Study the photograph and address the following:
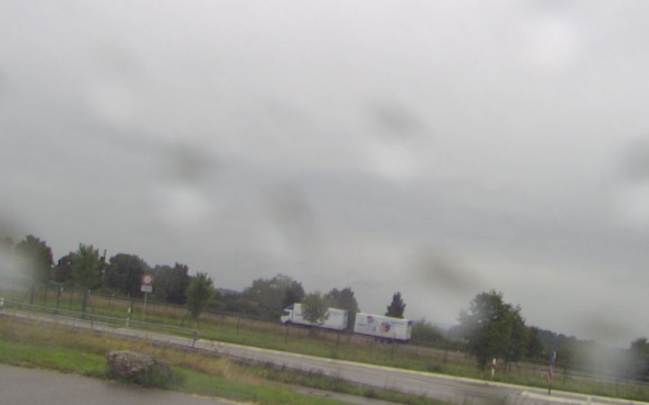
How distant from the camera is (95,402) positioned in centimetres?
989

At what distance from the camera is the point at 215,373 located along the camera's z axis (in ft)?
52.6

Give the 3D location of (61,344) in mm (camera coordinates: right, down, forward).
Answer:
(-5301, 2735, 15526)

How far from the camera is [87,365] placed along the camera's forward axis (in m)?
13.4

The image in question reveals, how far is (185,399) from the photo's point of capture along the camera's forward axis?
11048 mm

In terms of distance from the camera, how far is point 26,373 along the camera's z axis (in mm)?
11933

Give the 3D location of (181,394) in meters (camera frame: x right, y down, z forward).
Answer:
(-2.18, 2.81, 11.68)

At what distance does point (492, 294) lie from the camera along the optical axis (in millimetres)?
45278

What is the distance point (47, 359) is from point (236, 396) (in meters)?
3.92

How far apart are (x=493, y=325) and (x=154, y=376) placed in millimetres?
34395

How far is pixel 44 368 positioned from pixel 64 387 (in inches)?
86.3

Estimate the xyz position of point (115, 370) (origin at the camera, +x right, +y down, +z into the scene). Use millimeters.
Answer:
(-3341, 2578, 12298)

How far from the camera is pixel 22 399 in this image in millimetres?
9479

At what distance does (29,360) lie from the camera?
13.3 meters

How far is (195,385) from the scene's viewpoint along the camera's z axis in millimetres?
12925

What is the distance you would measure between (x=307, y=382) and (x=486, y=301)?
73.7 ft
